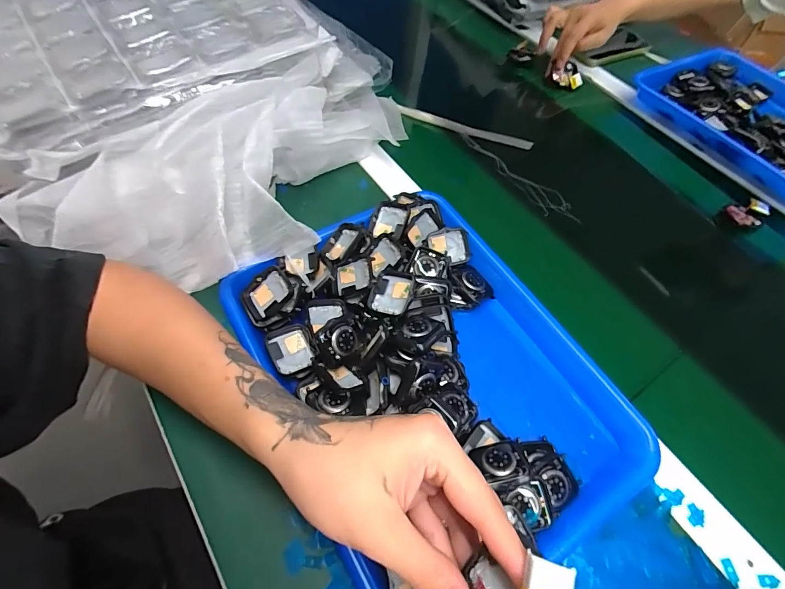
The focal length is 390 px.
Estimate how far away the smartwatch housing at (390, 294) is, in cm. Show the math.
Endpoints: (368, 296), (413, 296)
Actual span ≈ 4.1 cm
Apparent span = 413 - 368 = 45 px
Depth = focal length × actual span / apparent span = 390 × 4.1 / 45 = 35.5 cm
